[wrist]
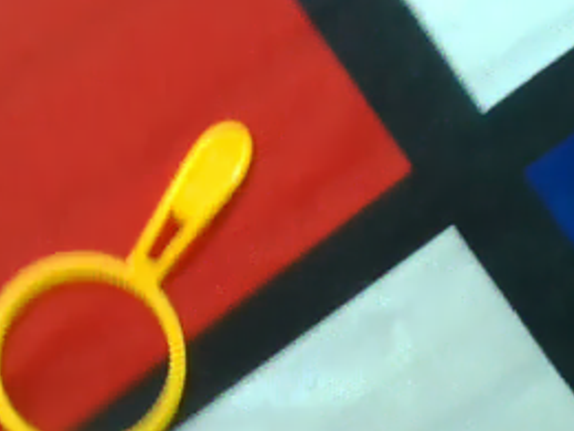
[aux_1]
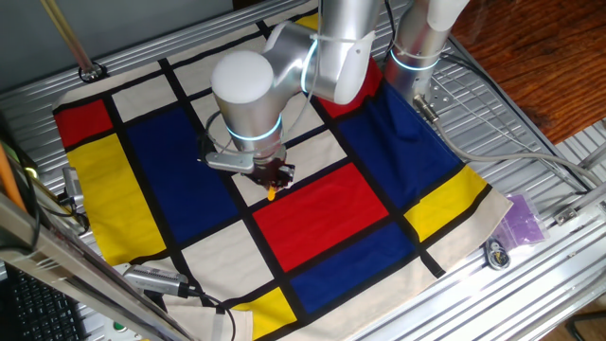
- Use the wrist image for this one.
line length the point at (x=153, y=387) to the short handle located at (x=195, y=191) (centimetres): 6.1
